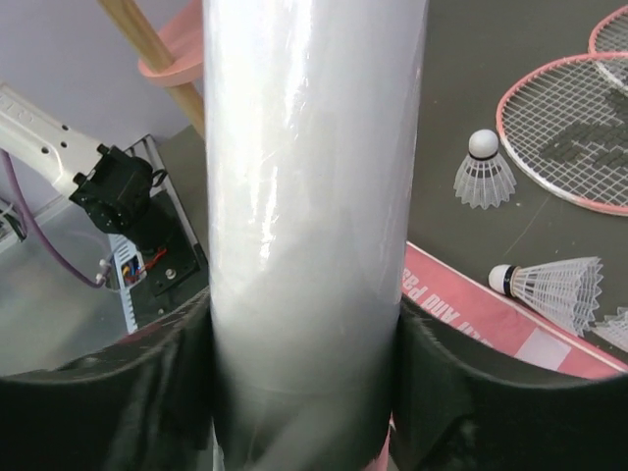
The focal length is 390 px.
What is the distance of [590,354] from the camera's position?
0.937 ft

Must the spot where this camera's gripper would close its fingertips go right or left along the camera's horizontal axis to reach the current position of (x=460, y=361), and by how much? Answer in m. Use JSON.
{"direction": "right", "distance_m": 0.034}

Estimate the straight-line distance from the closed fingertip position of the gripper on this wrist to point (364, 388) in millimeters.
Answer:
57

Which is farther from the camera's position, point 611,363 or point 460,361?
point 611,363

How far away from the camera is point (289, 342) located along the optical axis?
90mm

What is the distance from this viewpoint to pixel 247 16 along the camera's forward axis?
77 millimetres

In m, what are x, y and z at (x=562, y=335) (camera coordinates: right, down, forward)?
(0.196, 0.076, 0.300)

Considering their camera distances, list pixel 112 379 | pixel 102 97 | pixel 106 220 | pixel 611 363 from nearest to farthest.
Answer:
1. pixel 112 379
2. pixel 611 363
3. pixel 106 220
4. pixel 102 97

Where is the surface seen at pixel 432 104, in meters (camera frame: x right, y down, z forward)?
(0.161, -0.183, 0.522)

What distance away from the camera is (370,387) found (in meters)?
0.100

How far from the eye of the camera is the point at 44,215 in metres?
0.733

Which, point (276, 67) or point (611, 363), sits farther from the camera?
point (611, 363)

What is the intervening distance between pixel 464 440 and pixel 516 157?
1.369 feet

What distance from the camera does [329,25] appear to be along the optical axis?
0.074 metres

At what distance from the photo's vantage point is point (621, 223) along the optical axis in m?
0.343

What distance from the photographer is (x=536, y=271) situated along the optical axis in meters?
0.316

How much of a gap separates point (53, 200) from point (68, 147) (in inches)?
16.28

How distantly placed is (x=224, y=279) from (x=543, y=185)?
1.295ft

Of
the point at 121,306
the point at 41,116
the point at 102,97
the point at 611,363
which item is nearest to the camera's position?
the point at 611,363

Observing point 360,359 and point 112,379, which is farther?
point 360,359

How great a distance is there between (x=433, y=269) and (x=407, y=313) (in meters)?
0.270

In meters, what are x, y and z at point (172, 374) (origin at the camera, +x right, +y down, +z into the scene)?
(-0.032, 0.031, 0.087)

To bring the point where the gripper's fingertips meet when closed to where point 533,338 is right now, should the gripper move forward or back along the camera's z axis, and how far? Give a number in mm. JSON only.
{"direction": "forward", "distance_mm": 155}

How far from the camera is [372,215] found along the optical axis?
0.086m

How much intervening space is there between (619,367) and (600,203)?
155mm

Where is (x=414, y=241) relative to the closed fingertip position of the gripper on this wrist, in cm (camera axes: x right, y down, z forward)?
(11.2, -1.7, 26.3)

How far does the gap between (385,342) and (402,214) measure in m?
0.034
